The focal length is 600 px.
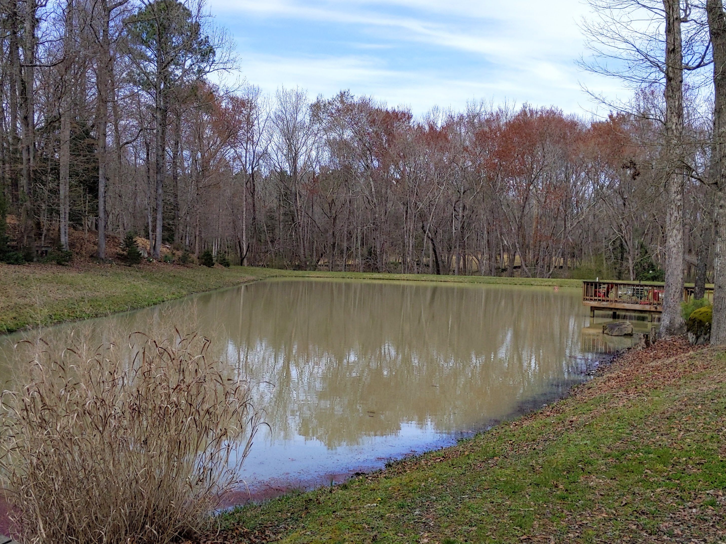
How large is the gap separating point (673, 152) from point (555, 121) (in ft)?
127

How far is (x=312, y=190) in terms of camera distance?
52923 millimetres

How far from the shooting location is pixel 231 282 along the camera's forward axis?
33190 millimetres

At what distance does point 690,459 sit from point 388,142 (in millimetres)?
47079

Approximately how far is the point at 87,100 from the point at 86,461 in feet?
95.6

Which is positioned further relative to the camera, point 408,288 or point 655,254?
point 655,254

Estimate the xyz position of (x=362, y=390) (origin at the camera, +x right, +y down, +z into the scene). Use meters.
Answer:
(-0.01, 2.02, 10.31)

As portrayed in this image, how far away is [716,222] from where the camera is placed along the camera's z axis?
11.7 metres

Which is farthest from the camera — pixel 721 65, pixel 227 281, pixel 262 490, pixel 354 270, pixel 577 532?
pixel 354 270

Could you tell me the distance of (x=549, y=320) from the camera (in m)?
21.7

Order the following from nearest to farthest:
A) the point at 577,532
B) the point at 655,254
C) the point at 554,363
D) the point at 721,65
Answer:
the point at 577,532 → the point at 721,65 → the point at 554,363 → the point at 655,254

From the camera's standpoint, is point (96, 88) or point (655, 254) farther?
point (655, 254)

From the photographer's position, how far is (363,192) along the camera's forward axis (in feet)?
171

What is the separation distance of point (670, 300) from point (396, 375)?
24.4 ft

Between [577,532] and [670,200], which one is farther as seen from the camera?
[670,200]

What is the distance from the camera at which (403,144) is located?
1911 inches

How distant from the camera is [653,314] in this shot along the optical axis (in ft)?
71.4

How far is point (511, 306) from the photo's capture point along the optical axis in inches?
1046

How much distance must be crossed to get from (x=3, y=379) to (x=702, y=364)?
36.2ft

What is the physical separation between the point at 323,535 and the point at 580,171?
159 ft

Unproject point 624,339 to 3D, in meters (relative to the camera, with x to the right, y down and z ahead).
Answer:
(7.33, 1.91, 17.44)

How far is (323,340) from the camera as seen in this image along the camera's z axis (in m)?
15.4

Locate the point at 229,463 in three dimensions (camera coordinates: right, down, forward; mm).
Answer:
(-1500, 2150, 6709)
